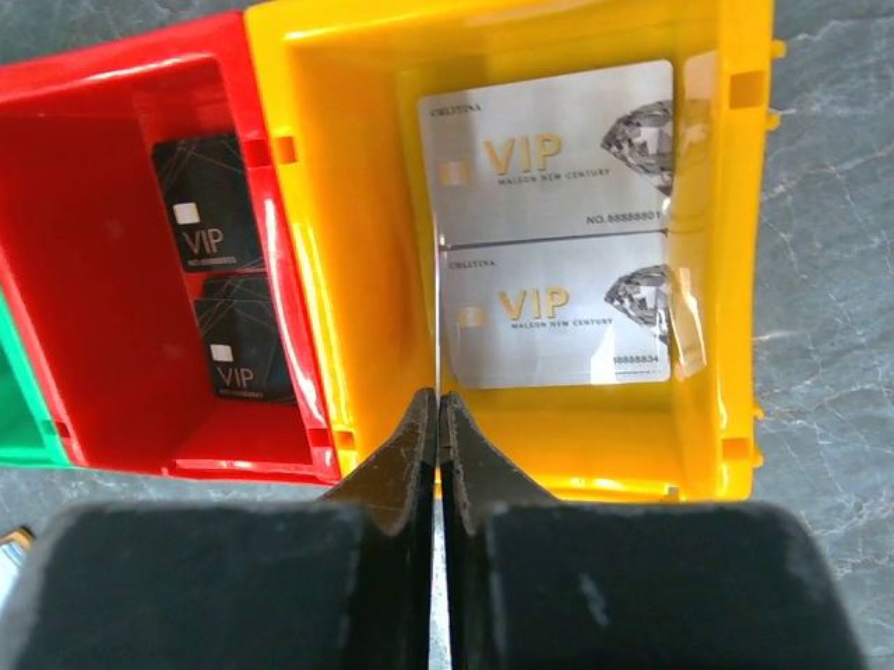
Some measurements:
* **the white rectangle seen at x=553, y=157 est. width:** 5.4 cm
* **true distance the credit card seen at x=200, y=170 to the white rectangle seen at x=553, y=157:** 14.6 cm
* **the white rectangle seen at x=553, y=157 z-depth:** 19.0 cm
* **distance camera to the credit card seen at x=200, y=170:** 22.9 cm
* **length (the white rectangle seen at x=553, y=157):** 8.4 cm
